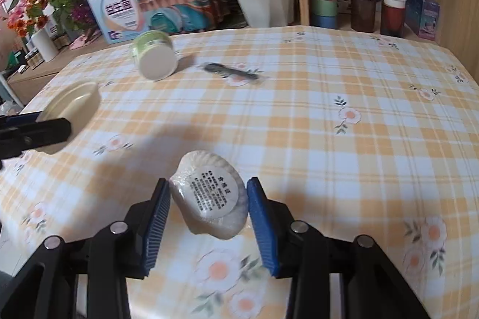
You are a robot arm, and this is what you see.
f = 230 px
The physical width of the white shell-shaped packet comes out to 4 cm.
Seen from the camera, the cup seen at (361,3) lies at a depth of 40 cm.
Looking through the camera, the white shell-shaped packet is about 11 cm away.
